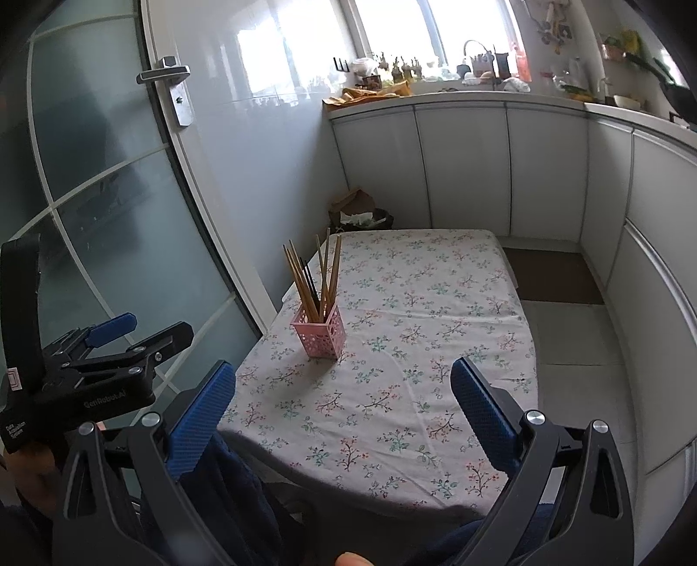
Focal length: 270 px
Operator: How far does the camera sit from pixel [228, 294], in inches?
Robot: Approximately 22.7 inches.
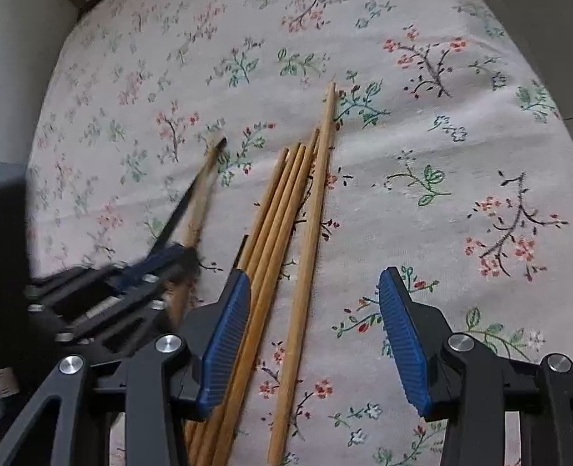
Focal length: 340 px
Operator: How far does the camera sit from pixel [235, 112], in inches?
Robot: Approximately 9.4 inches.
